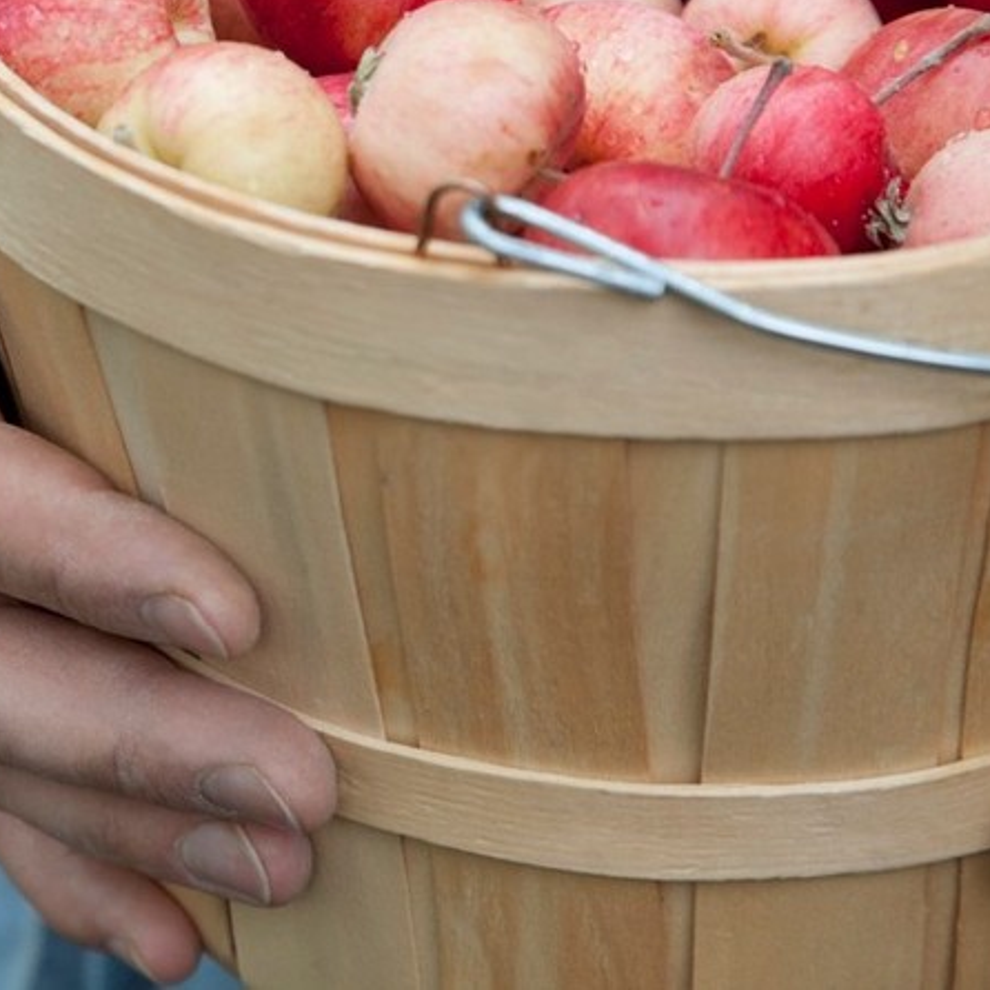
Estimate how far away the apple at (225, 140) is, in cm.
83.0
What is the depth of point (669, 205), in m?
0.806
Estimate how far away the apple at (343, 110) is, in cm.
85.2
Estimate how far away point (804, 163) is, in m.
0.845
